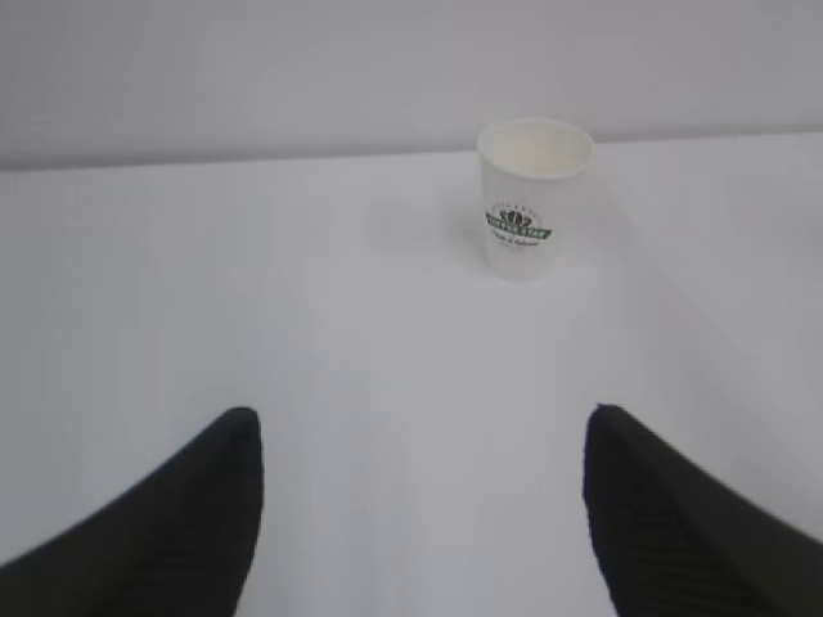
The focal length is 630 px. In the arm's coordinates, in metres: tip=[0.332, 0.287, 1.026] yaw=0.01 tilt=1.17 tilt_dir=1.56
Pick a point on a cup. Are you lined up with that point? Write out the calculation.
Cup: at (530, 196)
Where the gripper would land if lowered straight down: below the image
Offset right in the image: about 0.092 m
Offset up in the image: about 0.331 m
Image right, in the arm's axes = (cos(yaw), sin(yaw)) = (cos(0.01), sin(0.01)) = (1.000, 0.010)
Image up, in the arm's axes = (-sin(yaw), cos(yaw)) = (-0.010, 1.000)
Move = offset right * image right + offset up * image up = 0.092 * (1.000, 0.010) + 0.331 * (-0.010, 1.000) = (0.089, 0.332) m
Target = tip + move = (0.332, 0.287) + (0.089, 0.332) = (0.421, 0.619) m
Distance to move = sqrt(0.089^2 + 0.332^2) = 0.344 m
Lined up (within 0.02 m)? 0.344 >= 0.02, so no
